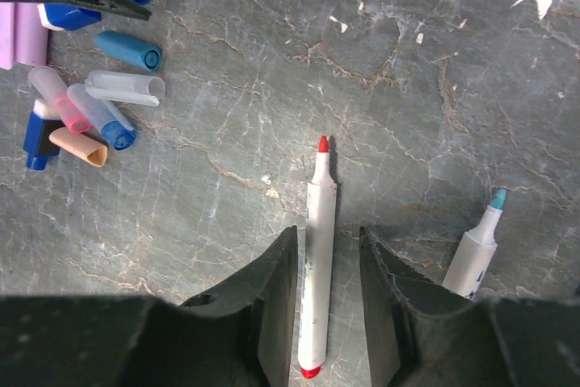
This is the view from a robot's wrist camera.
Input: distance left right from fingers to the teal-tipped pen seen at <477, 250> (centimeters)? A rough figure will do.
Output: right by 6
